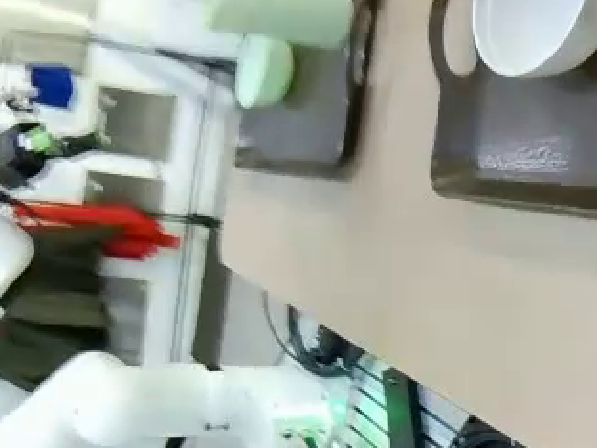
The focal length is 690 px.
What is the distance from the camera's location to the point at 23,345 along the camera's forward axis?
3.90 m

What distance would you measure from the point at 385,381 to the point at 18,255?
24.02 inches

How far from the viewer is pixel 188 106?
14.552 ft

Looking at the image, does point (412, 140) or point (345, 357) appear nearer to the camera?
point (412, 140)

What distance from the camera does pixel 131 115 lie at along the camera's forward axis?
14.158ft

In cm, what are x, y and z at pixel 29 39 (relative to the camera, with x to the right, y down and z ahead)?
(-170.1, -119.5, 409.9)

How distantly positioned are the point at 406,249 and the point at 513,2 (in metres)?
0.25

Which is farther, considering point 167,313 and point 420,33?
point 167,313

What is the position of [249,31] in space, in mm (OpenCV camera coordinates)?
(-54, -210, 739)

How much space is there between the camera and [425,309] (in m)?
0.57

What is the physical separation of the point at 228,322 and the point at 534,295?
3599 millimetres

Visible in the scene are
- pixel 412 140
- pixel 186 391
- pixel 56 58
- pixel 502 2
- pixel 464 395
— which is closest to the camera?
pixel 502 2

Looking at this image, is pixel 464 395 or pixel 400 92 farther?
pixel 400 92

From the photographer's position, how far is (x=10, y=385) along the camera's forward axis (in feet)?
13.53

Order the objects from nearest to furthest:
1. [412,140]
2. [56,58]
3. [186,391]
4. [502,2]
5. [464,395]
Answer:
1. [502,2]
2. [464,395]
3. [412,140]
4. [186,391]
5. [56,58]

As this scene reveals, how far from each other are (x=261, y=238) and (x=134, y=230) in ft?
11.13

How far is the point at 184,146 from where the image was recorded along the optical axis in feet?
14.61

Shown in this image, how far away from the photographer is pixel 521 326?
457mm

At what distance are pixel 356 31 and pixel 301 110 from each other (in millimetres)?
172

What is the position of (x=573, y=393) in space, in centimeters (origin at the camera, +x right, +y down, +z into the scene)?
(17.2, 10.4, 40.1)

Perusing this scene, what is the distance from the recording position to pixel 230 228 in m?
1.12

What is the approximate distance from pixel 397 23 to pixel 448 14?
0.13m

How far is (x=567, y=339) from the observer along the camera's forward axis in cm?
41.4
